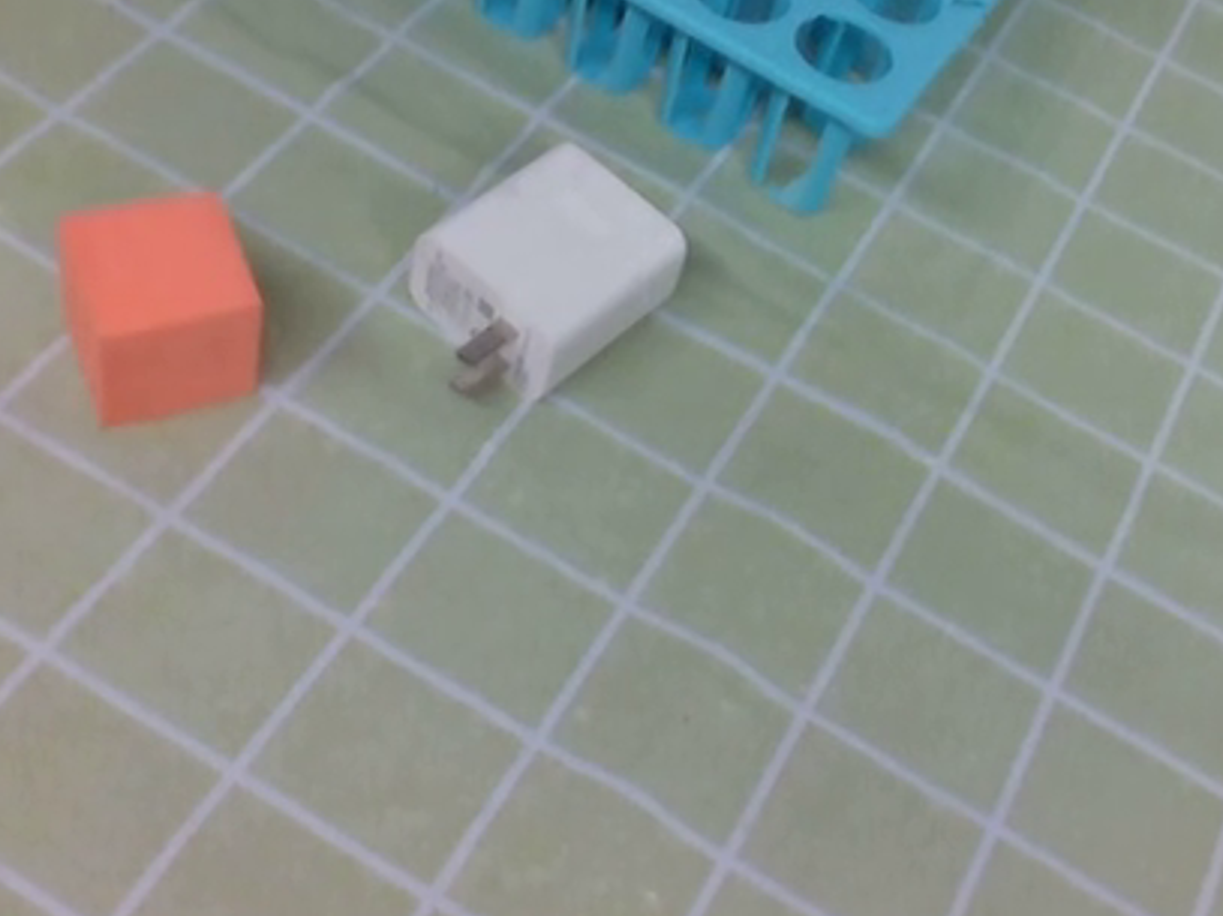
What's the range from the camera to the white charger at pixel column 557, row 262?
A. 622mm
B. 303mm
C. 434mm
C
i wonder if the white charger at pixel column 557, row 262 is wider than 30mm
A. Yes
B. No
A
